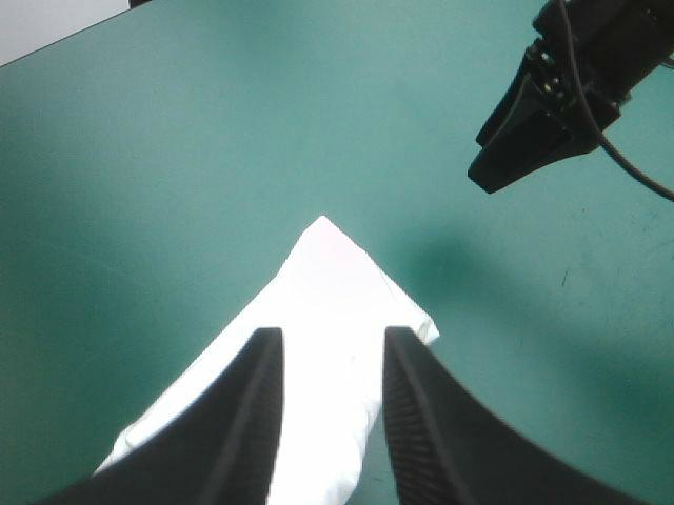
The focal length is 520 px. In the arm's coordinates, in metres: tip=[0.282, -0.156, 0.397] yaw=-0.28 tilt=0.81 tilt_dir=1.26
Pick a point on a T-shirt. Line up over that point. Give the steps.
T-shirt: at (338, 284)
Where the gripper would land: (328, 442)
Gap right in the picture ≈ 0.013 m
Gap up in the picture ≈ 0.128 m
Picture right, in the arm's axes = (cos(yaw), sin(yaw)) = (cos(-0.28), sin(-0.28)) = (0.961, -0.276)
Picture up, in the arm's axes = (-sin(yaw), cos(yaw)) = (0.276, 0.961)
Move = gap right × picture right + gap up × picture up = 0.013 × (0.961, -0.276) + 0.128 × (0.276, 0.961) = (0.048, 0.119) m
Target = tip + move = (0.282, -0.156) + (0.048, 0.119) = (0.330, -0.037) m
Length of the move = √(0.048² + 0.119²) = 0.128 m
Lined up before the move (within 0.02 m)? 0.128 ≥ 0.02, so no
